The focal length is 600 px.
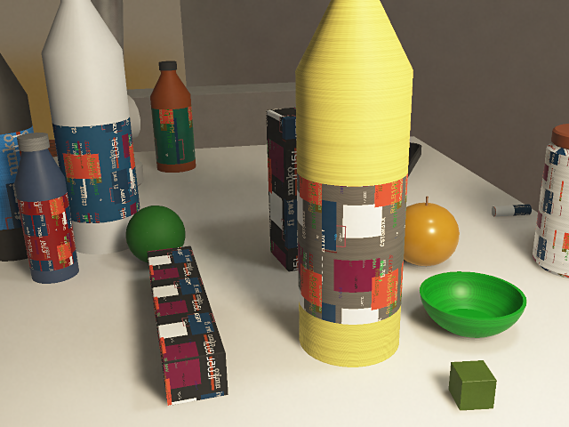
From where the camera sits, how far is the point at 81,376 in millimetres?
484

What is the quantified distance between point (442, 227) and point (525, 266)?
11.3cm

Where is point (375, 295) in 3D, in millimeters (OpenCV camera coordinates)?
(72, 65, 469)

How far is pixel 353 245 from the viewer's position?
45.1cm

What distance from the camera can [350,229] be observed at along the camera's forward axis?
0.447m

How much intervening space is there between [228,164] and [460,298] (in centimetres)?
60.7

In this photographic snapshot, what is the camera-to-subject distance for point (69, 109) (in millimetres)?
656

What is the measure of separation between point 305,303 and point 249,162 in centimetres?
63.1

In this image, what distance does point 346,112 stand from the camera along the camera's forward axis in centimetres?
41.7

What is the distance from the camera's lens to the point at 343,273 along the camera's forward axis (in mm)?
460

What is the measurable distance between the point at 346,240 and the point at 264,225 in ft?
1.152

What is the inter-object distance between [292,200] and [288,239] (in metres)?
0.044

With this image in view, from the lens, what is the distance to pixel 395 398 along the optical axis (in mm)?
449

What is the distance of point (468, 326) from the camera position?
1.638 feet

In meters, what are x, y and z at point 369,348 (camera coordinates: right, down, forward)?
(0.069, 0.109, 0.484)

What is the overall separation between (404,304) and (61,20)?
469mm

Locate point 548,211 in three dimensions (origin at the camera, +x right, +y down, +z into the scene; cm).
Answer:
(27.6, -0.2, 62.4)

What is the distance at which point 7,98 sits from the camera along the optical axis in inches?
25.64
